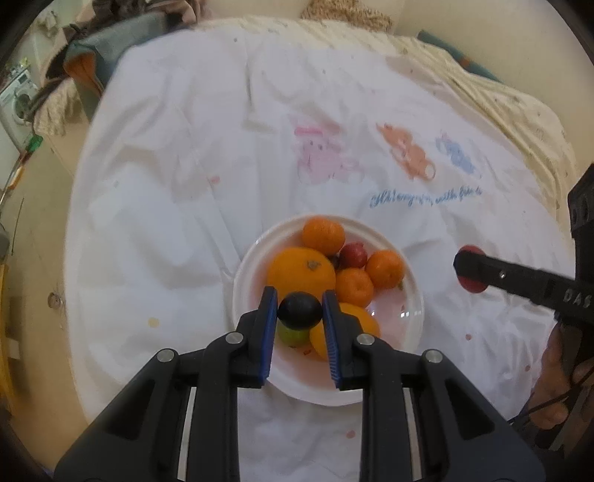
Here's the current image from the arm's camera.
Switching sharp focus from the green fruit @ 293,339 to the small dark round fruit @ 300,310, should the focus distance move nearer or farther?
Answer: Nearer.
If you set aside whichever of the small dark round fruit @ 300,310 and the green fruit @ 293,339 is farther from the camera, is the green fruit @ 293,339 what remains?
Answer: No.
